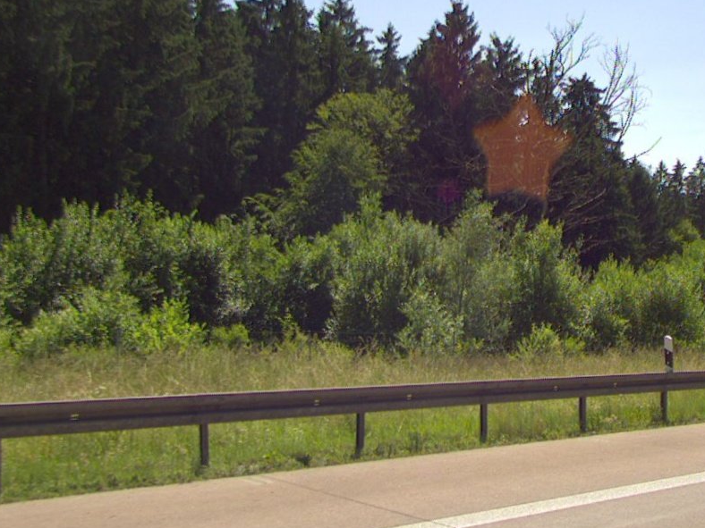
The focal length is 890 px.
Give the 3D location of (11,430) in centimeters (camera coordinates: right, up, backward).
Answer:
(-299, -143, -808)

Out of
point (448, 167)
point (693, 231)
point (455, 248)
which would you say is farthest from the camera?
point (693, 231)

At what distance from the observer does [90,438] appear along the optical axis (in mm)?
10304

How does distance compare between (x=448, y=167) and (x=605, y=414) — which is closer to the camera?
(x=605, y=414)

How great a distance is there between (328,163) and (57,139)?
15348 millimetres

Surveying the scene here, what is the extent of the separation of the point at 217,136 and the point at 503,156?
18426mm

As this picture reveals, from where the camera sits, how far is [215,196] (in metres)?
55.7

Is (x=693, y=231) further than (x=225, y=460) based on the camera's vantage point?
Yes

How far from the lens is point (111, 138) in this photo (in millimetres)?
43613

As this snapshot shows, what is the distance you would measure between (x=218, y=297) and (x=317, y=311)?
445cm

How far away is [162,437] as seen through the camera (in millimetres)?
10297

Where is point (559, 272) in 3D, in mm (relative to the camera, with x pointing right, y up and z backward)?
(8624, -312, -36262)

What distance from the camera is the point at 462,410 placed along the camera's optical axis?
44.8ft

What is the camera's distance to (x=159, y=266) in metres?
35.7

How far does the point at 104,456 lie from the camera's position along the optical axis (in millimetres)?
9532

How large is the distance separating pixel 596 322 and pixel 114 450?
96.8 ft

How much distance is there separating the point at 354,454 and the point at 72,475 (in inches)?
118

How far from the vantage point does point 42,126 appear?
44.6 metres

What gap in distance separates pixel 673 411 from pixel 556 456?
5311mm

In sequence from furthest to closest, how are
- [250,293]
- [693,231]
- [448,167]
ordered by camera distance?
[693,231] → [448,167] → [250,293]

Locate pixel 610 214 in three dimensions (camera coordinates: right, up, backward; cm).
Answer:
(1813, 332, -6119)

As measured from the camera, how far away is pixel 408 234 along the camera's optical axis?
3442cm

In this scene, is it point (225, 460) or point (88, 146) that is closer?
point (225, 460)
